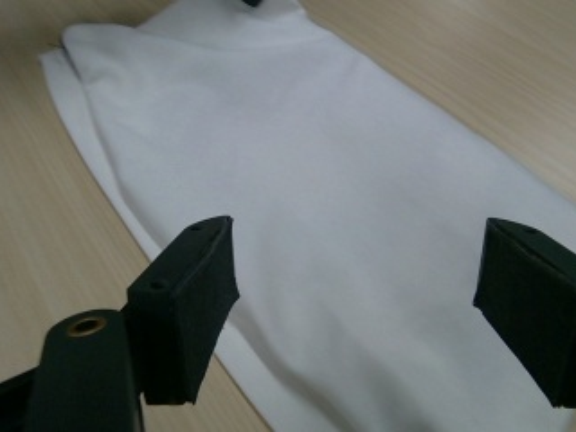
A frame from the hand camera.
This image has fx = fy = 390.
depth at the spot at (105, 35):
0.30 meters.
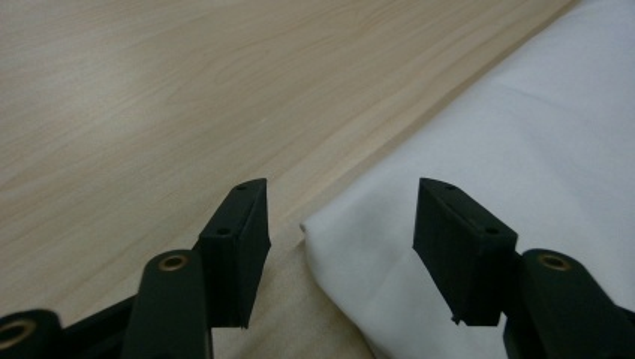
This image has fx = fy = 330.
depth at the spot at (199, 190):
0.14 meters.
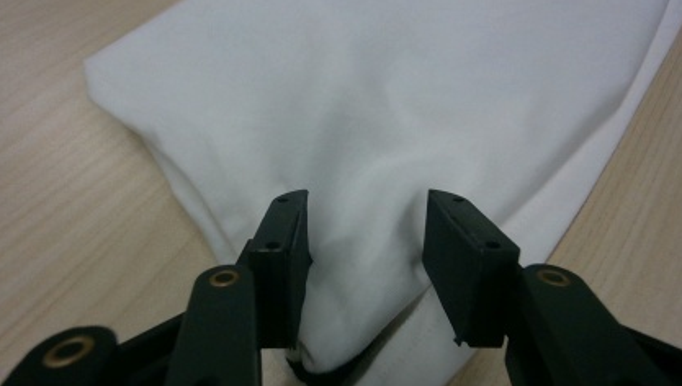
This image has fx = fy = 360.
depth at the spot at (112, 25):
0.18 meters.
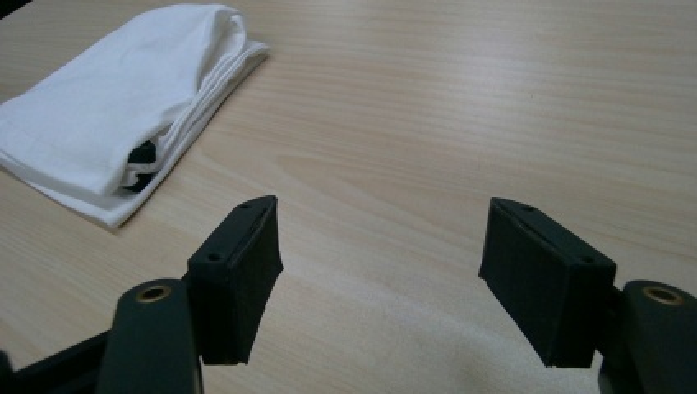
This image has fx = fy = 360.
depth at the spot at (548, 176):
0.18 meters.
